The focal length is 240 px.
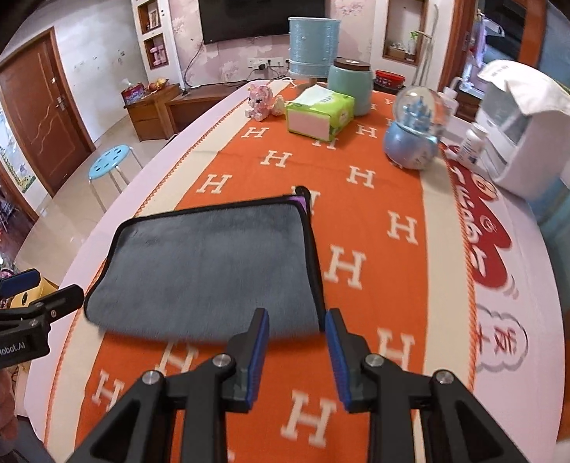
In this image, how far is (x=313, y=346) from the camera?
0.216 m

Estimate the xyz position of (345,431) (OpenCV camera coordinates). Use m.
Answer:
(0.055, 0.185, 0.159)

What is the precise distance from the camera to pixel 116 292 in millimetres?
240

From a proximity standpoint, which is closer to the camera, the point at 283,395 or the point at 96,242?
the point at 283,395

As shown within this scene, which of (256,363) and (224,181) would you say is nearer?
(256,363)

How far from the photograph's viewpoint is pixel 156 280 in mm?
258

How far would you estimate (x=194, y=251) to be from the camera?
0.285 meters

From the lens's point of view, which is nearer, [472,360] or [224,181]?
[472,360]

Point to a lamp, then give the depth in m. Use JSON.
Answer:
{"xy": [313, 47], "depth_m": 0.485}

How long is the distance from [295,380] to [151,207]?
341 mm

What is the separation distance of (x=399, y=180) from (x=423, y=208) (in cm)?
6.8

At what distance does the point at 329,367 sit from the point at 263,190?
261 mm

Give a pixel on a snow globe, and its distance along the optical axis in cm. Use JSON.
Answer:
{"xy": [415, 137], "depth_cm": 33.9}

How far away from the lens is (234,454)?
0.147m

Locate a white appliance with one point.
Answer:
(526,129)

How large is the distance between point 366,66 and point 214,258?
0.512 m

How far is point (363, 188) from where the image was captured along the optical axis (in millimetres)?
355

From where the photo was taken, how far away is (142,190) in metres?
0.392

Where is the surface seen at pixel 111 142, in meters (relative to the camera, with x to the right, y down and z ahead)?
(-2.279, -1.226, 2.368)

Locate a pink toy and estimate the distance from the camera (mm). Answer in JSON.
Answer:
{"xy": [263, 102], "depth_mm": 489}

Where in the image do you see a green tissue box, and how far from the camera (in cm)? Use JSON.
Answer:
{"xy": [319, 115], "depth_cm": 40.7}

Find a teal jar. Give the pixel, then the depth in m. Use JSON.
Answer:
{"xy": [352, 86], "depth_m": 0.455}

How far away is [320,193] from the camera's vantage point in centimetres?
35.0
